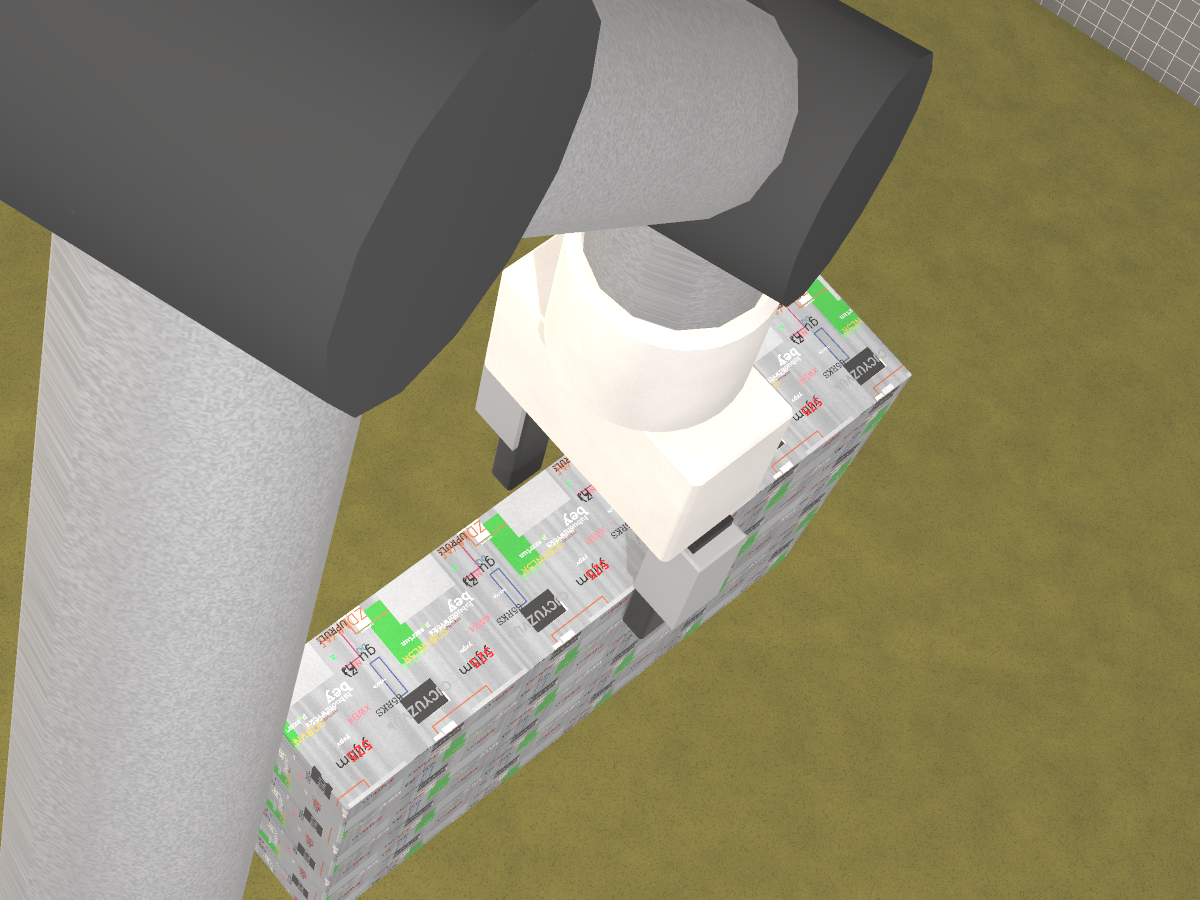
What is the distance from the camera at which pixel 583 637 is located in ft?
2.616

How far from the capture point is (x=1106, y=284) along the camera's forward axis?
2869 millimetres

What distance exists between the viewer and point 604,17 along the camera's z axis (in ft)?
1.349

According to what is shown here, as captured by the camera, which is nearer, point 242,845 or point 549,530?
point 242,845

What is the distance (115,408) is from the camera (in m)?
0.357

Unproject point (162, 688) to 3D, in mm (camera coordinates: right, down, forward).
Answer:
(-82, 45, 410)

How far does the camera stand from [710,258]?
565mm

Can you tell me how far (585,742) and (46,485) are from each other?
1864mm

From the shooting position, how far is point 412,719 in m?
0.758

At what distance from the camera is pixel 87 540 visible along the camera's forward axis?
384mm

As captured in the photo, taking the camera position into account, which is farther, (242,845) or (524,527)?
(524,527)

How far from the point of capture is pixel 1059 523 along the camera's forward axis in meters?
2.575

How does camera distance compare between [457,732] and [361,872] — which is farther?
[361,872]

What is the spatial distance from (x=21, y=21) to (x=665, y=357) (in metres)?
0.333

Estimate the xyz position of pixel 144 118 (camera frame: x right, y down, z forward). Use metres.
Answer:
(-0.063, -0.046, 0.303)

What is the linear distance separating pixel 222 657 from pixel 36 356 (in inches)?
80.84

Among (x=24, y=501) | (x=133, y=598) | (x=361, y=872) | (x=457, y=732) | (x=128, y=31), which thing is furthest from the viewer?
(x=24, y=501)

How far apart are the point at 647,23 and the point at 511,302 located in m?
0.263

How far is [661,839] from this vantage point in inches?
85.59

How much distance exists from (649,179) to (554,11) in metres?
0.131

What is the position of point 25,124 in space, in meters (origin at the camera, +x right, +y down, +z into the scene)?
(-0.082, -0.047, 0.313)

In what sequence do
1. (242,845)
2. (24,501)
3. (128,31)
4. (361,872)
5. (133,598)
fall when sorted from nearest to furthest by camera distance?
(128,31) → (133,598) → (242,845) → (361,872) → (24,501)

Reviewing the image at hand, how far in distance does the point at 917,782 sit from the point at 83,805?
6.294ft
